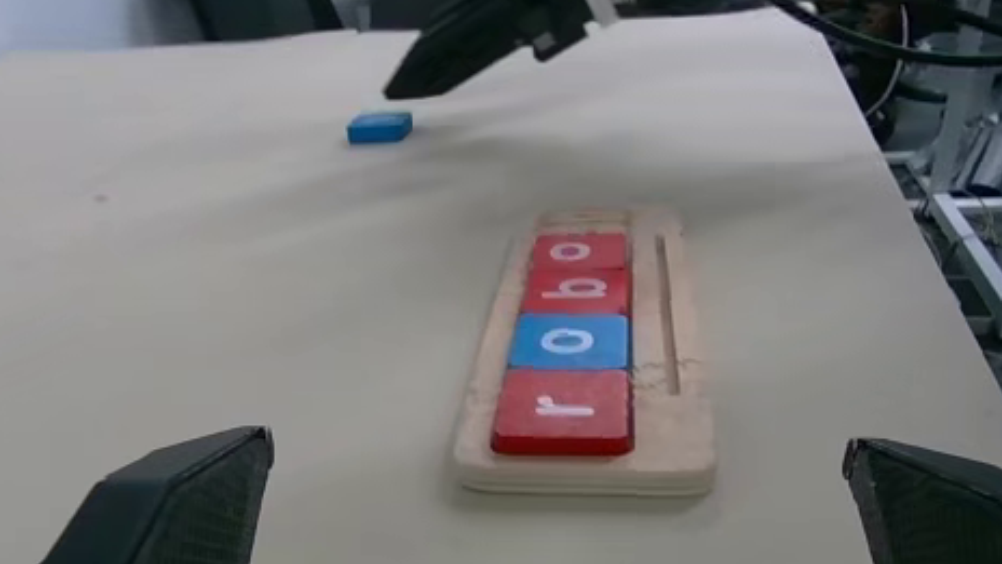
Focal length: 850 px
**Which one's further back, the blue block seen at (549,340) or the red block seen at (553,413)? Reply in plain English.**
Looks like the blue block.

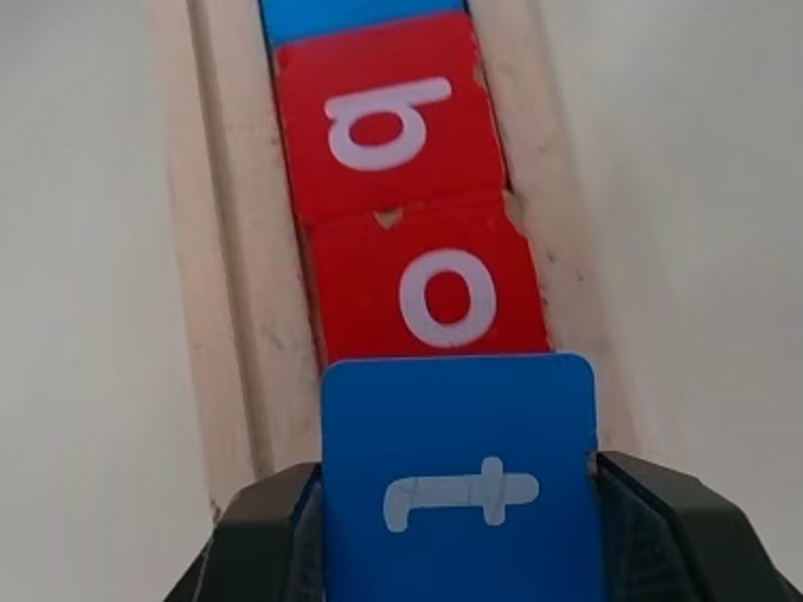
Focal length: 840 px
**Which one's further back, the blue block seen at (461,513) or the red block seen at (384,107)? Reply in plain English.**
Looks like the red block.

